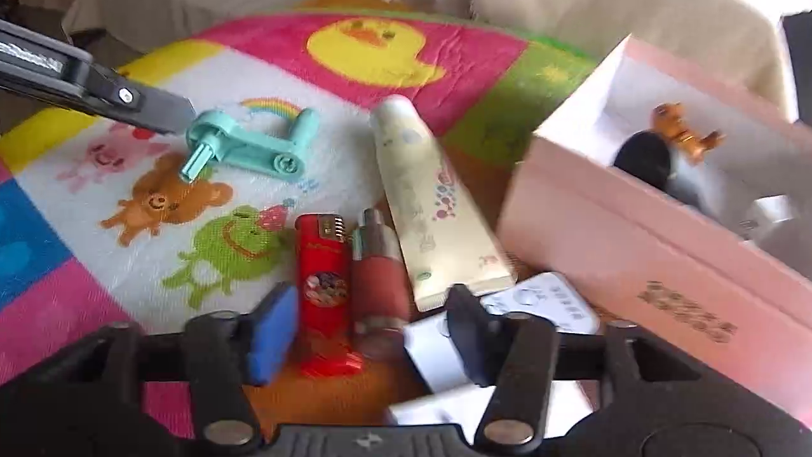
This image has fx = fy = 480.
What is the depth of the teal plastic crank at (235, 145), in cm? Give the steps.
Real size ≈ 6.4 cm
Edges: (189, 146), (308, 145)
Size in pixels = √((308 − 189)² + (146 − 145)²) = 119 px
Distance = focal length × real size / size in pixels = 480 × 6.4 / 119 = 25.8 cm
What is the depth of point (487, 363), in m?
0.10
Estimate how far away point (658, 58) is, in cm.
28.7
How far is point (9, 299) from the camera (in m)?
0.17
